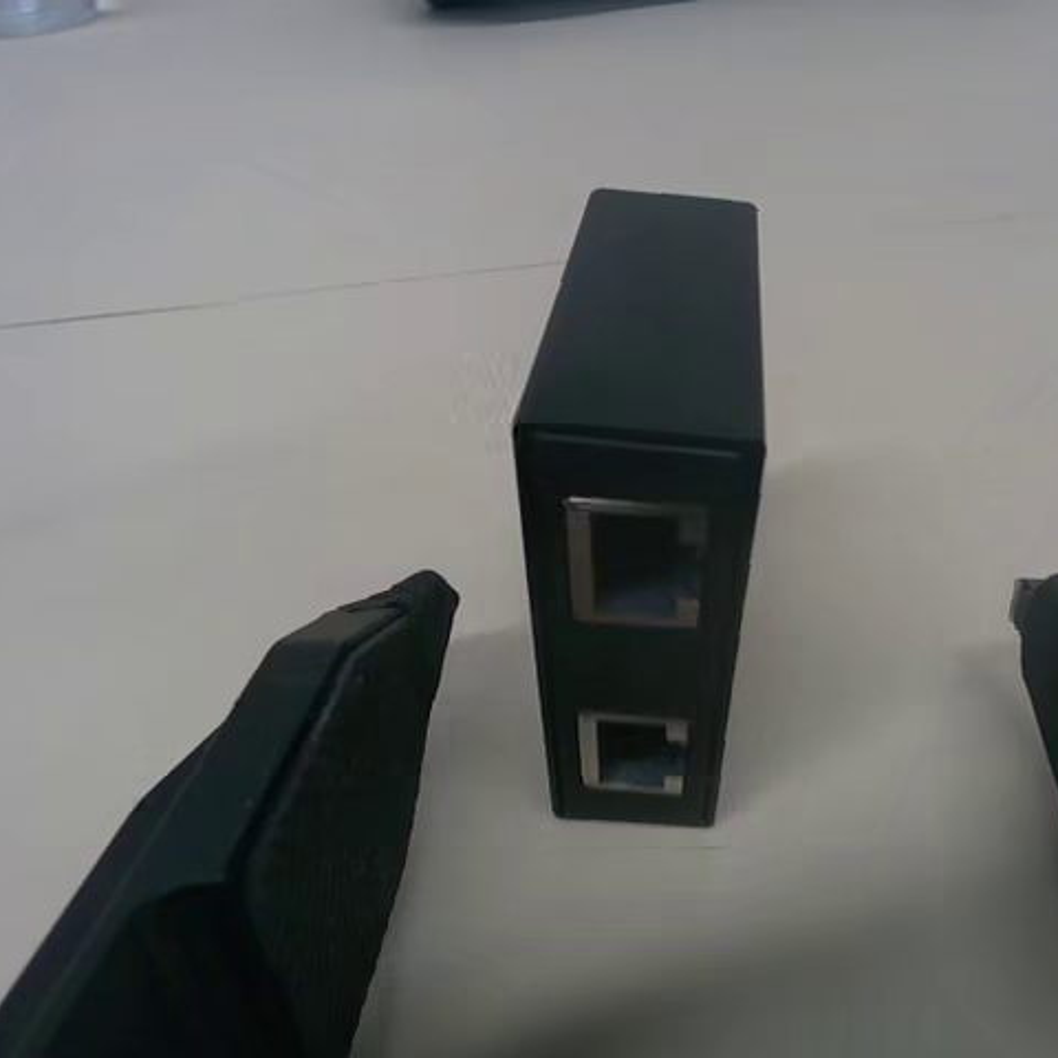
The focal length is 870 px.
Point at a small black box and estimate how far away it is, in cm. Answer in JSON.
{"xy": [644, 497], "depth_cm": 6.9}
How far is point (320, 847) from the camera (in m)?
0.064
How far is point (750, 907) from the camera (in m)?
0.091
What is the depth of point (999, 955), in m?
0.086
